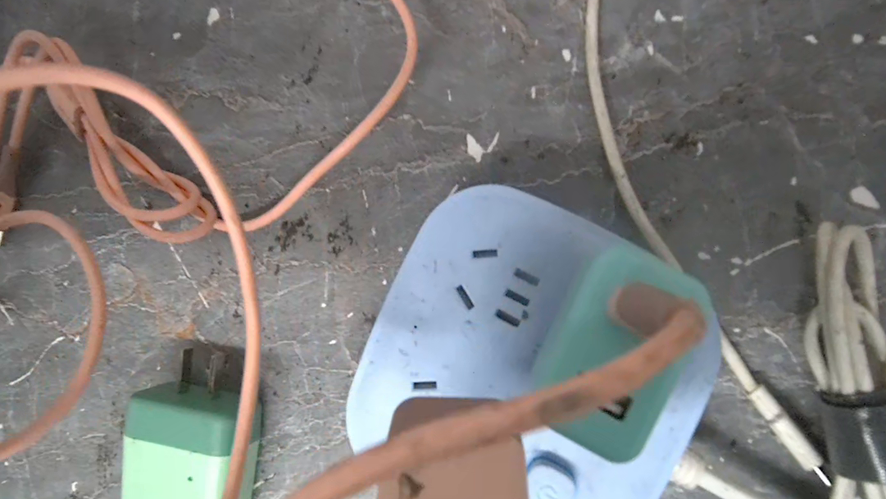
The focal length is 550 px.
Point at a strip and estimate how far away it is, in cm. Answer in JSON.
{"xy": [438, 324], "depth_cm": 16.7}
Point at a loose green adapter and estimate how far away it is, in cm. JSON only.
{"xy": [183, 468], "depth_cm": 18.6}
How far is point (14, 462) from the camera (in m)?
0.228
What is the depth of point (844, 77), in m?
0.174
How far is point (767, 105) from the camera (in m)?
0.177
